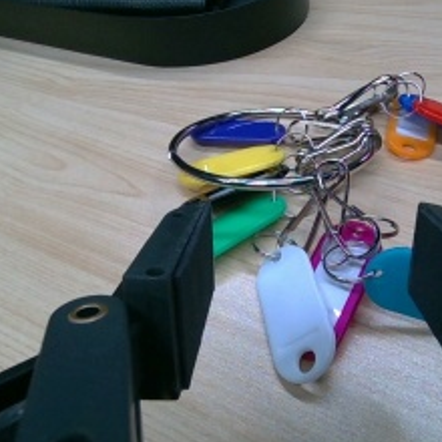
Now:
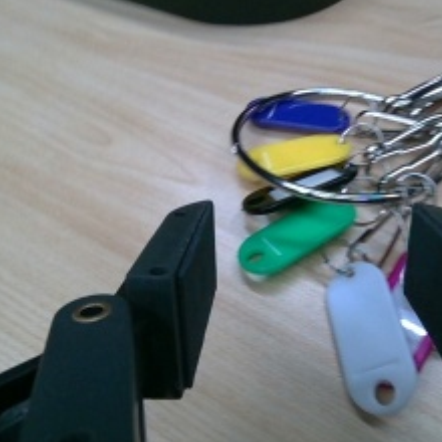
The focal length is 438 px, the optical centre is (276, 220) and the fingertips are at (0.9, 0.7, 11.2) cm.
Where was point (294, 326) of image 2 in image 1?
[224, 311]
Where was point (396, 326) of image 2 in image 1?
[318, 299]
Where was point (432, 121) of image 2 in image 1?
[357, 123]
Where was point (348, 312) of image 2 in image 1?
[275, 292]
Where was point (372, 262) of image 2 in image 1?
[298, 245]
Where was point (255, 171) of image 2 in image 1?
[201, 178]
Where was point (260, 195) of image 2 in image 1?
[198, 200]
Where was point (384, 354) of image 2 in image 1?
[306, 325]
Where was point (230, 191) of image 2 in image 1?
[171, 199]
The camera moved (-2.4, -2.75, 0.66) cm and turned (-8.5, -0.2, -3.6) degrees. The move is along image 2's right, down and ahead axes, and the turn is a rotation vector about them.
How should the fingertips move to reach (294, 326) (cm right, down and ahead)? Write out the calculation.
In image 1: (224, 311)
Lens distortion: small
Without the rotation = (224, 311) rotated by (8.5, 0.2, 3.6) degrees = (223, 241)
Shift in y = 241 − 326 = -85 px
Pixels from centre = 241 − 220 = 21 px
Depth = (focal length × move down − pixels from centre × move ahead) / shift = (438 × (-2.75) − 21 × 0.66) / (-85) = (-1204.5 − 13.86) / (-85) = -1218.36 / (-85) = 14.3 cm
Right of the camera = (x − centre x) × depth / focal length = (294 − 276) × 14.3 / 438 = 0.6 cm
Down from the camera = (y − centre y) × depth / focal length = (326 − 220) × 14.3 / 438 = 3.5 cm
Offset = (right, down, depth) − fingertips = (0.6, 3.5, 14.3) − (0.9, 0.7, 11.2) = (-0.3, 2.8, 3.1) cm
Between the fingers? no
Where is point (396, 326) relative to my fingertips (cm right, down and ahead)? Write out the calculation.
In image 1: (318, 299)
Lens distortion: small
Without the rotation = (318, 299) rotated by (8.5, 0.2, 3.6) degrees = (316, 236)
Shift in y = 236 − 326 = -90 px
Pixels from centre = 236 − 220 = 16 px
Depth = (focal length × move down − pixels from centre × move ahead) / shift = (438 × (-2.75) − 16 × 0.66) / (-90) = (-1204.5 − 10.56) / (-90) = -1215.06 / (-90) = 13.5 cm
Right of the camera = (x − centre x) × depth / focal length = (396 − 276) × 13.5 / 438 = 3.7 cm
Down from the camera = (y − centre y) × depth / focal length = (326 − 220) × 13.5 / 438 = 3.3 cm
Offset = (right, down, depth) − fingertips = (3.7, 3.3, 13.5) − (0.9, 0.7, 11.2) = (2.8, 2.6, 2.3) cm
Between the fingers? no
